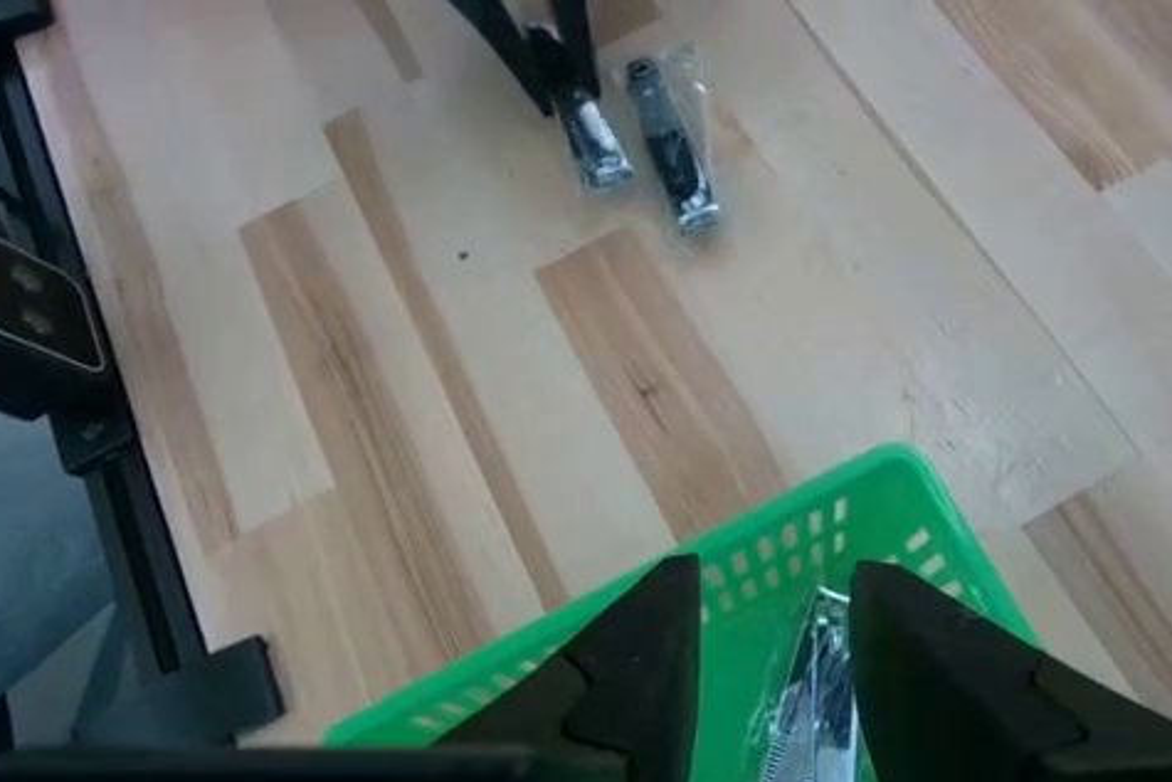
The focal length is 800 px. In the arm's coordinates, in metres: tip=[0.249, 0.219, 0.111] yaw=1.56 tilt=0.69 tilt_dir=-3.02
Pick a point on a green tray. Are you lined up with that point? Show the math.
Green tray: at (872, 514)
Going straight down, the gripper lands at: (786, 651)
Error right in the image ≈ 0.023 m
Error up in the image ≈ 0.031 m
Image right, in the arm's axes = (cos(yaw), sin(yaw)) = (cos(1.56), sin(1.56)) = (0.011, 1.000)
Image up, in the arm's axes = (-sin(yaw), cos(yaw)) = (-1.000, 0.011)
Move = error right × image right + error up × image up = 0.023 × (0.011, 1.000) + 0.031 × (-1.000, 0.011) = (-0.031, 0.023) m
New position = tip + move = (0.249, 0.219) + (-0.031, 0.023) = (0.218, 0.242) m
Distance to move = √((-0.031)² + 0.023²) = 0.039 m
Lined up (within 0.02 m)? 0.039 ≥ 0.02, so no
